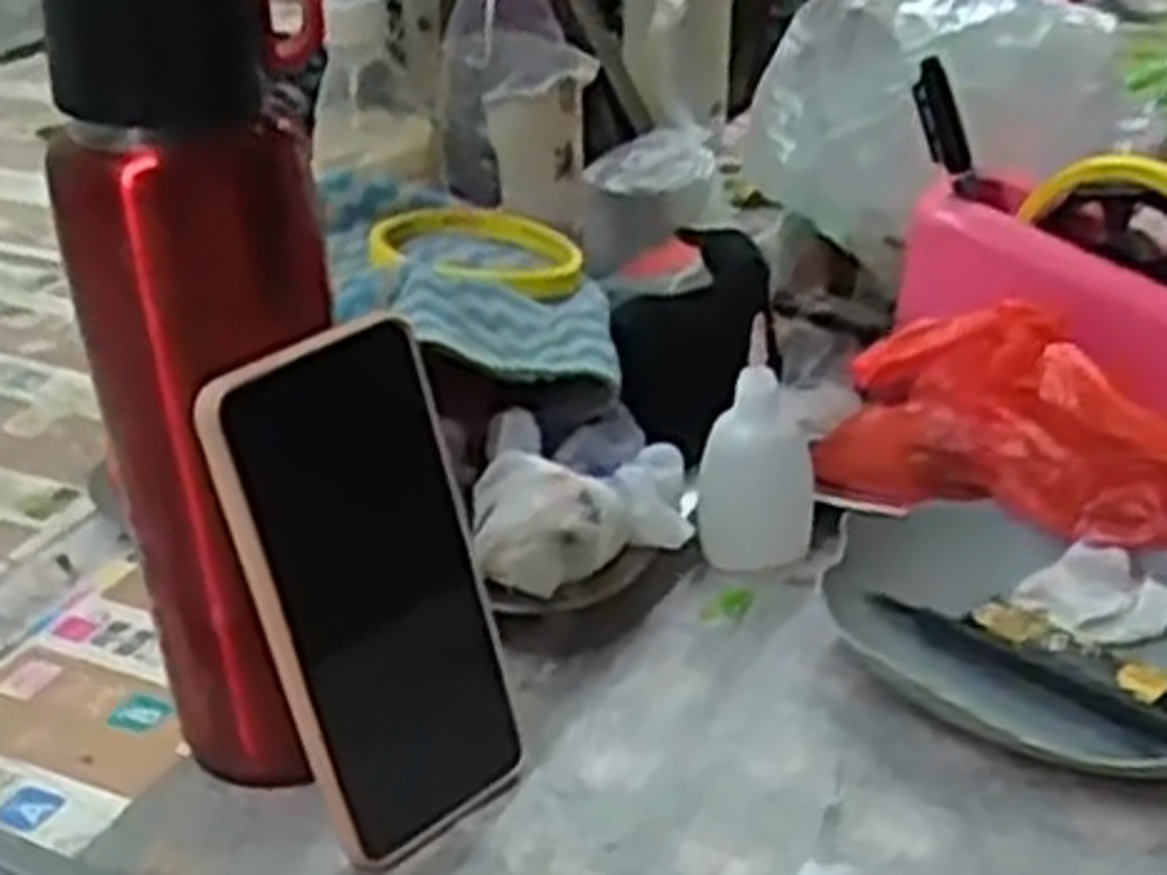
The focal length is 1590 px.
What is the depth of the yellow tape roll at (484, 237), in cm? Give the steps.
Opposite edges: (370, 227), (583, 269)
Real size ≈ 9.6 cm
Size in the image = √((583 - 370)² + (269 - 227)²) = 217 px
Distance from the camera = focal length · real size / size in the image = 1590 · 9.6 / 217 = 70.3 cm
